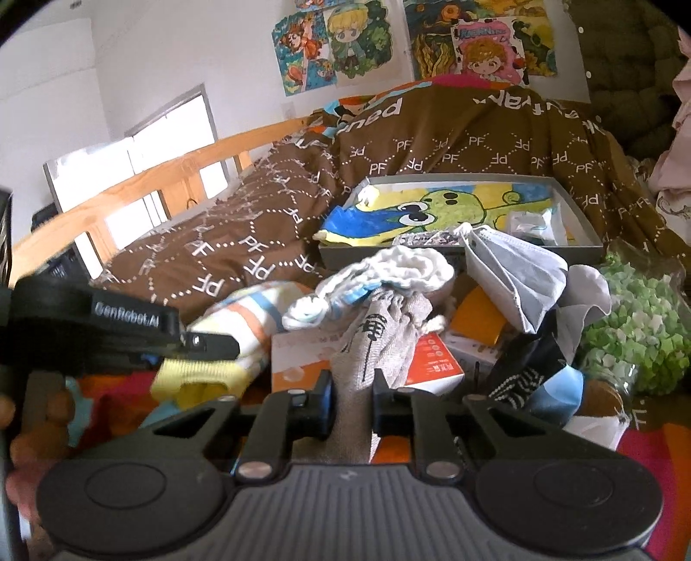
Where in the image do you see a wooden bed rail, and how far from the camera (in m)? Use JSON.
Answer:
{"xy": [151, 181], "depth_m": 0.531}

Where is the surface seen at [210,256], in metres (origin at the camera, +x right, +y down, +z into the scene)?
(-0.173, -0.054, 0.370)

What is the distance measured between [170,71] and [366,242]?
5.854 ft

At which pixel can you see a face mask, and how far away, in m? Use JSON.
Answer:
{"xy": [514, 276], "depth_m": 0.204}

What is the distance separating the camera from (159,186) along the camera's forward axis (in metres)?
0.55

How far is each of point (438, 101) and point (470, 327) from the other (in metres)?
0.62

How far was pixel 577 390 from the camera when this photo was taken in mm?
158

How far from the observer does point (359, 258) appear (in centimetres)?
38.9

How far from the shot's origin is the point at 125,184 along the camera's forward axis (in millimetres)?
474

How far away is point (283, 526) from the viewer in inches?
1.59

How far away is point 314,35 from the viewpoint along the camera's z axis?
0.95m

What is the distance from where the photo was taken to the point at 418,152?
58.1 centimetres

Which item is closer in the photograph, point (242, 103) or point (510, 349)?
point (510, 349)

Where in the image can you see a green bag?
(635, 319)

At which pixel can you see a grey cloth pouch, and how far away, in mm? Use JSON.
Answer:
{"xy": [380, 332], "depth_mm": 151}

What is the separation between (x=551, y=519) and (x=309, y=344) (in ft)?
0.64

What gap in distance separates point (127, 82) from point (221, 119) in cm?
101.1

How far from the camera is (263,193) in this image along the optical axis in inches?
21.21

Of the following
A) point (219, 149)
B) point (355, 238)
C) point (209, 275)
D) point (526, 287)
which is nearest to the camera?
point (526, 287)

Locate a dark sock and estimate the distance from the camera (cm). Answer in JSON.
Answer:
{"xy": [527, 380], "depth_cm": 18.6}

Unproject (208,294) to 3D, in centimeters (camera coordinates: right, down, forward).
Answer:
(-16.0, -0.6, 33.7)

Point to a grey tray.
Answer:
[458,255]

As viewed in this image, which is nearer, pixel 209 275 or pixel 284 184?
pixel 209 275
